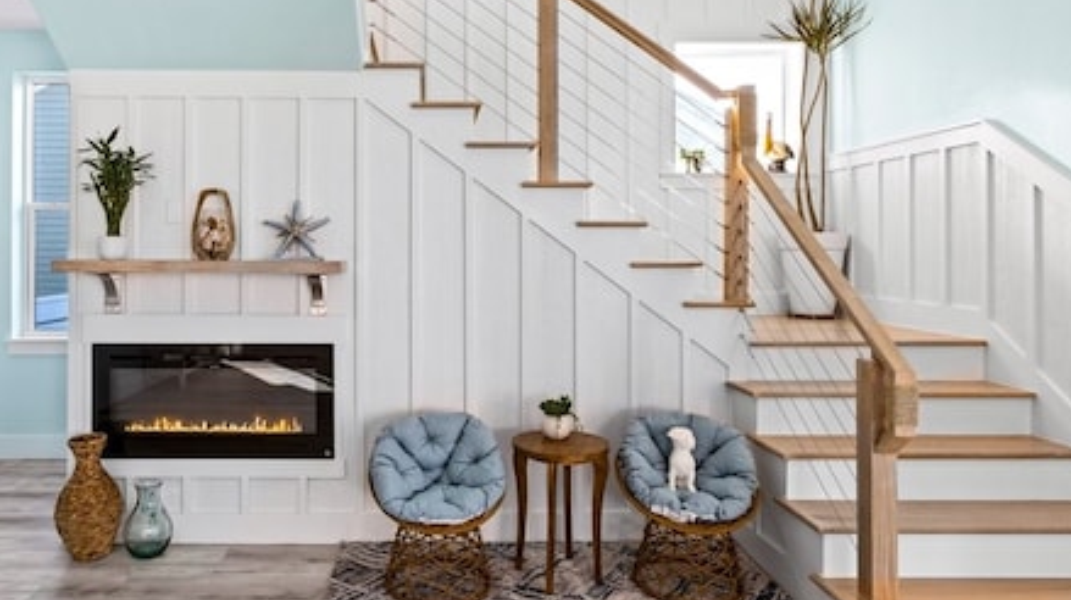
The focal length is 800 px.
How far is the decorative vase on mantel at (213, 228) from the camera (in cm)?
383.2
